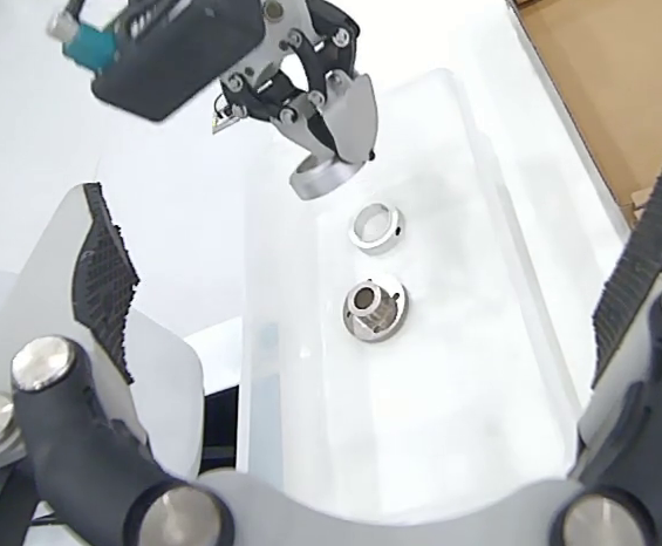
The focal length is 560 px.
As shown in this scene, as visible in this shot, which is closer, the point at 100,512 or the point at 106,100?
the point at 100,512

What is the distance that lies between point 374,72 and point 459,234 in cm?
25.1

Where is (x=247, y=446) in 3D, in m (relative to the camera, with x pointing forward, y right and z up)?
(0.490, -0.068, -0.133)

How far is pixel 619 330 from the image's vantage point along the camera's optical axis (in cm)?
8.7

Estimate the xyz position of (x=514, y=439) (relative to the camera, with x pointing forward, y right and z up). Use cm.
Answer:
(37.7, 11.5, -10.7)

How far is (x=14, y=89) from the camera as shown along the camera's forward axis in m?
2.999

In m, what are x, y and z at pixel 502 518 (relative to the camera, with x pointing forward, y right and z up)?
(0.062, 0.017, -0.025)

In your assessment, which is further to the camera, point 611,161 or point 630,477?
point 611,161

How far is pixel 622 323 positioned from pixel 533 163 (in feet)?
1.279

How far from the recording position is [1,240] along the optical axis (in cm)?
232.0

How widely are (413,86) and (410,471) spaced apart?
35.6 centimetres

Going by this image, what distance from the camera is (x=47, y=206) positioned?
227.8 centimetres

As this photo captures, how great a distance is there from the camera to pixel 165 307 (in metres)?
1.706

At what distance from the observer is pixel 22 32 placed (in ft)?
11.070

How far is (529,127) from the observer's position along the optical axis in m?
0.462

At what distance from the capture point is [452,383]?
41.5 centimetres

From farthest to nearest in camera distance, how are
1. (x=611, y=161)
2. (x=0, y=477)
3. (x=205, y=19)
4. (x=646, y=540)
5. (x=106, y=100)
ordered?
(x=611, y=161) → (x=106, y=100) → (x=205, y=19) → (x=0, y=477) → (x=646, y=540)

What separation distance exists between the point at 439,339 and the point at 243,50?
0.290 m

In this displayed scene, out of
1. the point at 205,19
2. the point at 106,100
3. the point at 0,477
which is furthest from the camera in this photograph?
the point at 106,100

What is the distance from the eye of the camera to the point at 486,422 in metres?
0.392

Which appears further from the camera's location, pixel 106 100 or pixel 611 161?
pixel 611 161

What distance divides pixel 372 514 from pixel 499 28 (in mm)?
441

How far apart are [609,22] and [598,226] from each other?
209 millimetres
